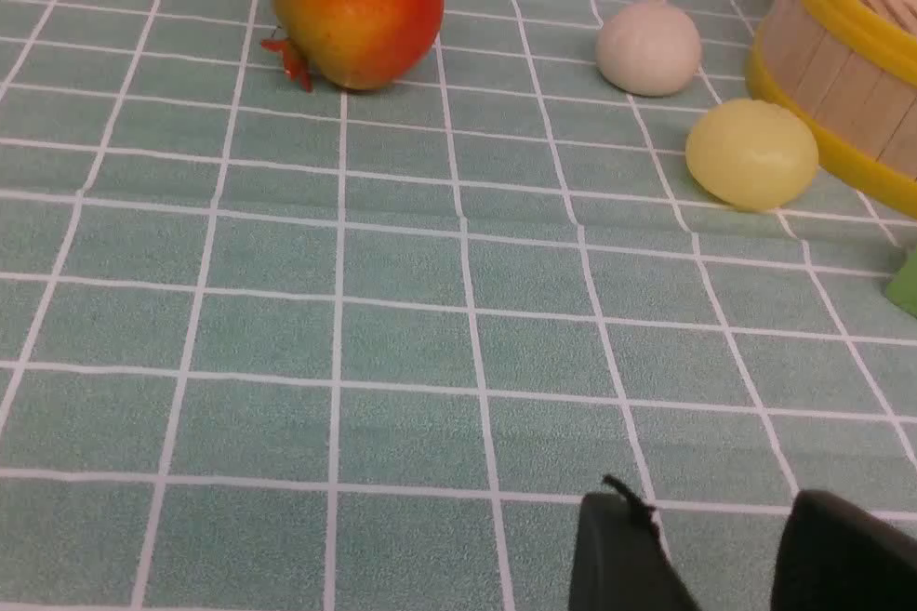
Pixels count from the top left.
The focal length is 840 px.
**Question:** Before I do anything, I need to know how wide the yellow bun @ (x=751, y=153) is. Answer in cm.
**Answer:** About 5.3cm, judging by the image.

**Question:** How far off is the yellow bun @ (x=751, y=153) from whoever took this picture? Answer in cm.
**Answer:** The yellow bun @ (x=751, y=153) sits about 34.4cm away.

